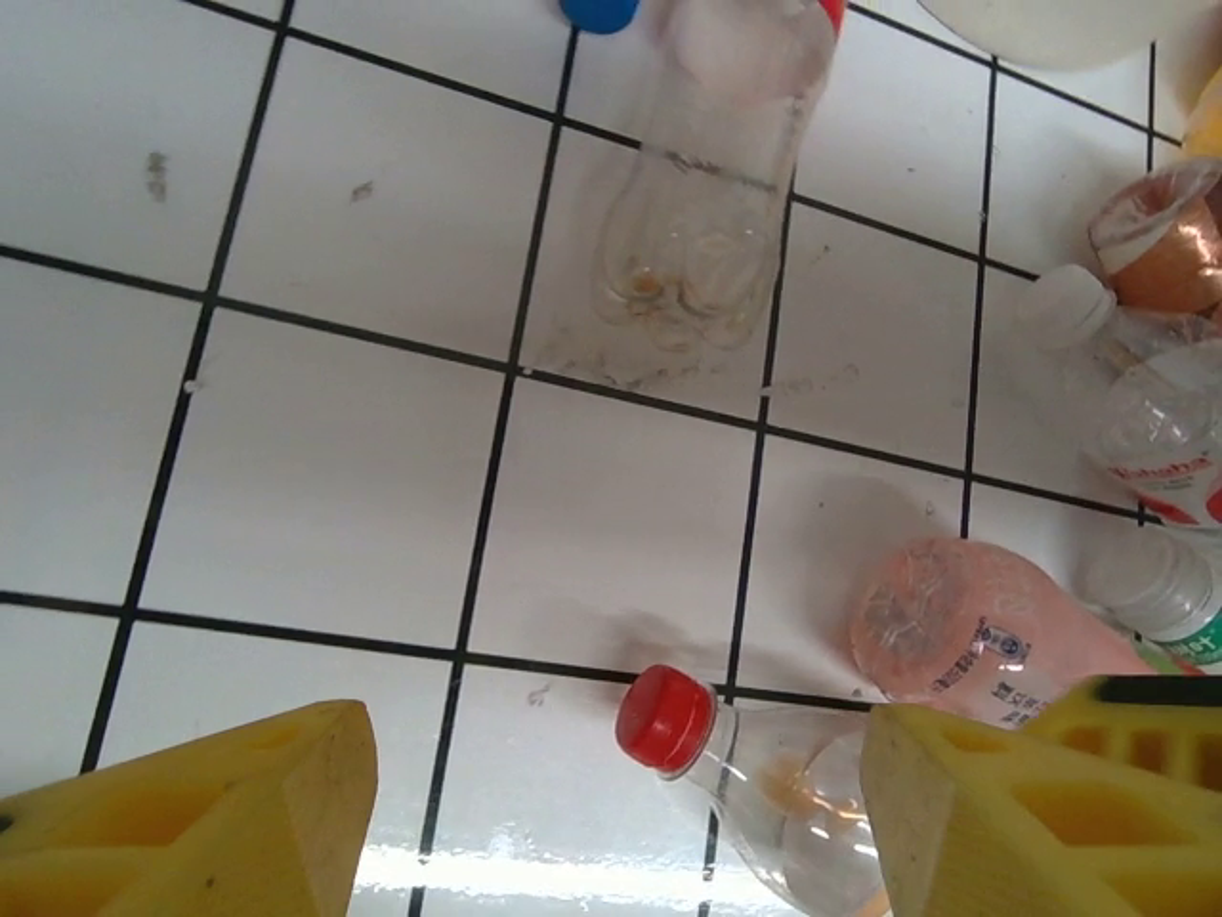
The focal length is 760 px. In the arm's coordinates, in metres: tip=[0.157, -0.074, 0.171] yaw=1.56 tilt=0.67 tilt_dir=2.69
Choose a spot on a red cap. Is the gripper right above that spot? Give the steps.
Red cap: at (663, 721)
Where the gripper would land: (452, 631)
Offset right in the image: about 0.057 m
Offset up in the image: about -0.024 m
Image right, in the arm's axes = (cos(yaw), sin(yaw)) = (cos(1.56), sin(1.56)) = (0.011, 1.000)
Image up, in the arm's axes = (-sin(yaw), cos(yaw)) = (-1.000, 0.011)
Move = offset right * image right + offset up * image up = 0.057 * (0.011, 1.000) + (-0.024) * (-1.000, 0.011) = (0.025, 0.057) m
Target = tip + move = (0.157, -0.074) + (0.025, 0.057) = (0.182, -0.017) m
Distance to move = sqrt(0.025^2 + 0.057^2) = 0.062 m
Lined up (within 0.02 m)? 0.062 >= 0.02, so no
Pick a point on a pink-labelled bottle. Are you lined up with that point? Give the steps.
Pink-labelled bottle: at (961, 629)
Where the gripper would land: (452, 631)
Offset right in the image: about 0.150 m
Offset up in the image: about 0.002 m
Image right, in the arm's axes = (cos(yaw), sin(yaw)) = (cos(1.56), sin(1.56)) = (0.011, 1.000)
Image up, in the arm's axes = (-sin(yaw), cos(yaw)) = (-1.000, 0.011)
Move = offset right * image right + offset up * image up = 0.150 * (0.011, 1.000) + 0.002 * (-1.000, 0.011) = (0.000, 0.150) m
Target = tip + move = (0.157, -0.074) + (0.000, 0.150) = (0.157, 0.076) m
Distance to move = sqrt(0.000^2 + 0.150^2) = 0.150 m
Lined up (within 0.02 m)? 0.150 >= 0.02, so no
